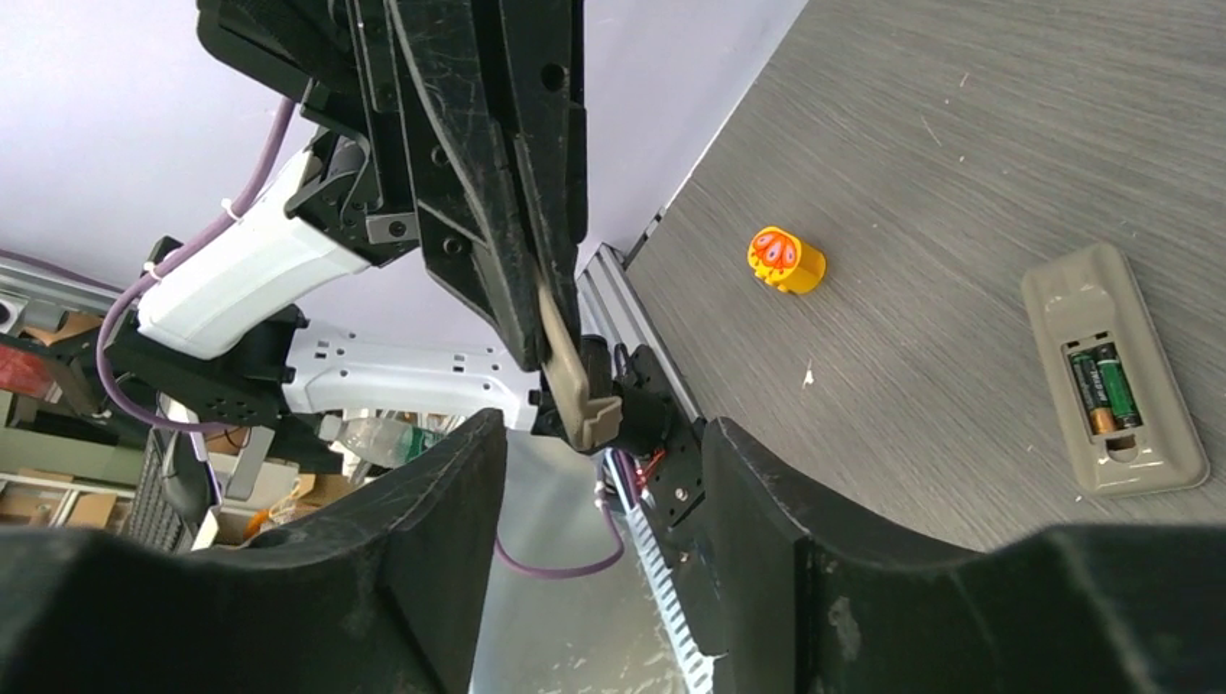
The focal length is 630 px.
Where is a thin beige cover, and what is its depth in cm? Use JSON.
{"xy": [568, 363], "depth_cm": 15.3}
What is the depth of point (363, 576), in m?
0.060
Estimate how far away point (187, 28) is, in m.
0.565
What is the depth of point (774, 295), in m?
0.550
